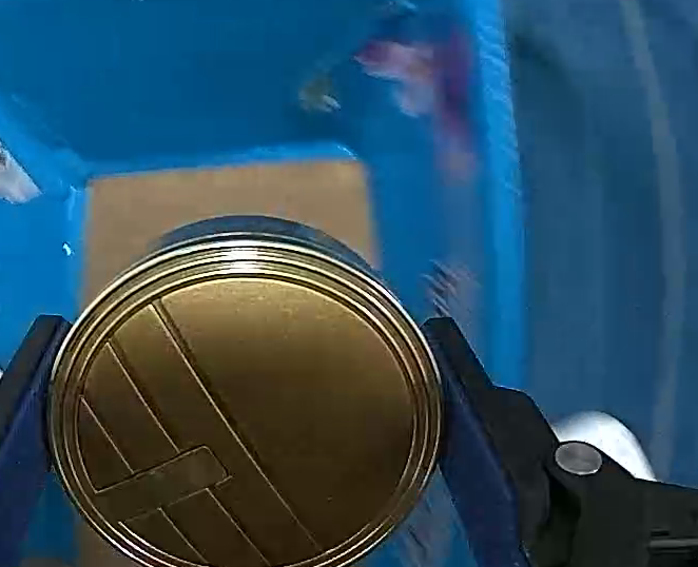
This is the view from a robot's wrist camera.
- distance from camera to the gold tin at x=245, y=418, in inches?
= 3.8
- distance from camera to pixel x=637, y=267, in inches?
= 9.2
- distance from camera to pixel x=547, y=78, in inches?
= 9.5
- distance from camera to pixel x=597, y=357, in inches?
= 9.4
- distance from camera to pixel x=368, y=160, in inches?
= 10.0
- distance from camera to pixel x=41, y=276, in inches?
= 11.4
